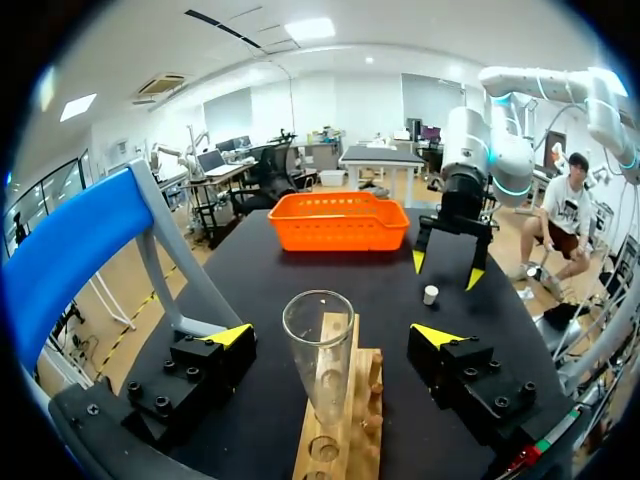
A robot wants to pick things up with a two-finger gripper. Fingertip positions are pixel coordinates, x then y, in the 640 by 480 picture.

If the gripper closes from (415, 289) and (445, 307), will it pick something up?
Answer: Yes

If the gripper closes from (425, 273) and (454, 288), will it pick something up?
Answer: No

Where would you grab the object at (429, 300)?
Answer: [[417, 295], [440, 303]]

